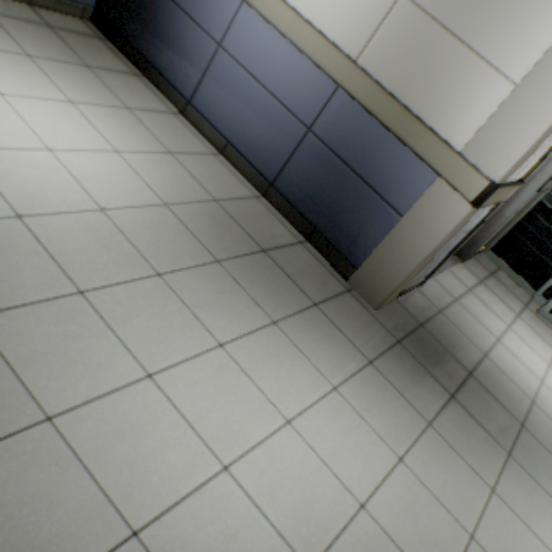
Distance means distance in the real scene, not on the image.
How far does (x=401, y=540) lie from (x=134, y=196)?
7.64 ft

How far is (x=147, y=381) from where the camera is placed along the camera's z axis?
91.1 inches

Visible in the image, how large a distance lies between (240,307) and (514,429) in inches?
86.9

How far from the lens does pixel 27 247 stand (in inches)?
98.7

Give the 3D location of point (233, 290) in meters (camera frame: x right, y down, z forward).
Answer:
(-0.24, 0.09, 3.20)

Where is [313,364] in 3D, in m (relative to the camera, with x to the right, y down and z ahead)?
(0.20, 0.50, 3.10)

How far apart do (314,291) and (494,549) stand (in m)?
1.80

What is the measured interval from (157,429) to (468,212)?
2.42m

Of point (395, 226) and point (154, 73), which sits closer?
point (395, 226)

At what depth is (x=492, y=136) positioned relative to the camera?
3464 millimetres

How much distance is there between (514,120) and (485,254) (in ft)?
12.0

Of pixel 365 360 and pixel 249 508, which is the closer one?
pixel 249 508

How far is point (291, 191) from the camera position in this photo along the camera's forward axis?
14.0 feet

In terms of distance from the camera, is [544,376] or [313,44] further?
[544,376]

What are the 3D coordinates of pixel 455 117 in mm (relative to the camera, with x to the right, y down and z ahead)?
(1099, -956, 3584)

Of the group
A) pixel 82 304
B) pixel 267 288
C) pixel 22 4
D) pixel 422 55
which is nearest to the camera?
pixel 82 304

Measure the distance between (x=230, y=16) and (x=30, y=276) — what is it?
110 inches

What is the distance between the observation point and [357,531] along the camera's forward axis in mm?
2348

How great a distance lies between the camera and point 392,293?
13.0 ft

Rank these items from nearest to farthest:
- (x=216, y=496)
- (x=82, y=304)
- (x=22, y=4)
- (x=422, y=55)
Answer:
(x=216, y=496), (x=82, y=304), (x=422, y=55), (x=22, y=4)

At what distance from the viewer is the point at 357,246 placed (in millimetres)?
4052

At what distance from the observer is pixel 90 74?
4.23m

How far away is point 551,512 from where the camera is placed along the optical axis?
3361mm
